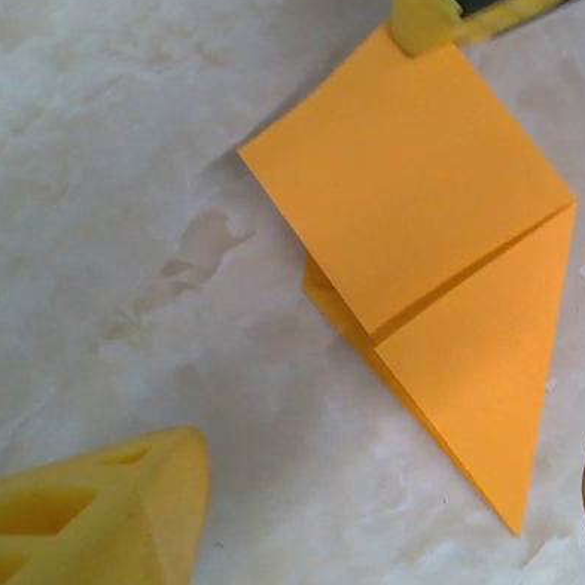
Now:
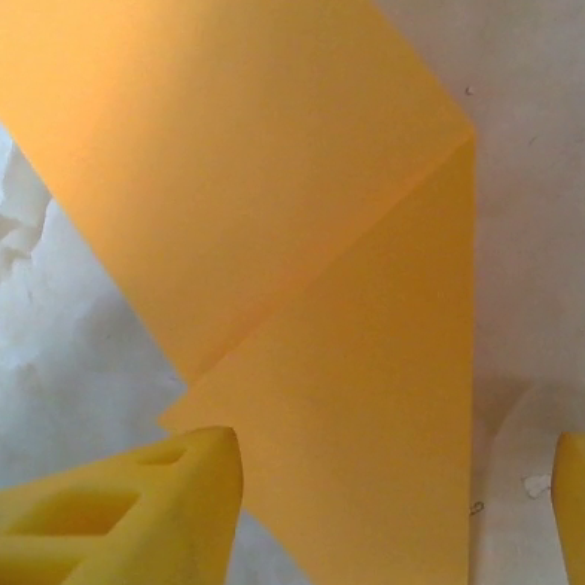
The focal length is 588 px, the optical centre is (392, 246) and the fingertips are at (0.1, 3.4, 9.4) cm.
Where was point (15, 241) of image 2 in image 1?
[188, 277]
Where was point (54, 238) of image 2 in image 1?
[229, 275]
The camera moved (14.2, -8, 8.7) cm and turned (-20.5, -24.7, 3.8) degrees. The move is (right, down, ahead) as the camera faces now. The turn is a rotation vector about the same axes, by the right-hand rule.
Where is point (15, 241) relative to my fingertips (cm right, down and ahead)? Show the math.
In image 1: (188, 277)
Lens distortion: small
With the camera's turn undone = (188, 277) rotated by (20.5, 24.7, -3.8) degrees = (444, 67)
Disparity in x = 444 − 15 = 429 px
Pixels from centre = 444 − 392 = 52 px
Depth = (focal length × move right − pixels from centre × move ahead) / disparity = (588 × 14.2 − 52 × 8.7) / 429 = (8349.6 − 452.4) / 429 = 7897.2 / 429 = 18.4 cm
Right of the camera = (x − centre x) × depth / focal length = (15 − 392) × 18.4 / 588 = -11.8 cm
Down from the camera = (y − centre y) × depth / focal length = (241 − 246) × 18.4 / 588 = -0.2 cm
From the fingertips = (right, down, depth) − fingertips = (-11.8, -0.2, 18.4) − (0.1, 3.4, 9.4) = (-11.9, -3.6, 9.0) cm
Would the fingertips close on that exact spot? no
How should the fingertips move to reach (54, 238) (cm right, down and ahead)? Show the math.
In image 1: (229, 275)
Lens distortion: small
With the camera's turn undone = (229, 275) rotated by (20.5, 24.7, -3.8) degrees = (483, 60)
Disparity in x = 483 − 54 = 429 px
Pixels from centre = 483 − 392 = 91 px
Depth = (focal length × move right − pixels from centre × move ahead) / disparity = (588 × 14.2 − 91 × 8.7) / 429 = (8349.6 − 791.7) / 429 = 7557.9 / 429 = 17.6 cm
Right of the camera = (x − centre x) × depth / focal length = (54 − 392) × 17.6 / 588 = -10.1 cm
Down from the camera = (y − centre y) × depth / focal length = (238 − 246) × 17.6 / 588 = -0.2 cm
From the fingertips = (right, down, depth) − fingertips = (-10.1, -0.2, 17.6) − (0.1, 3.4, 9.4) = (-10.2, -3.6, 8.2) cm
Would the fingertips close on that exact spot? no
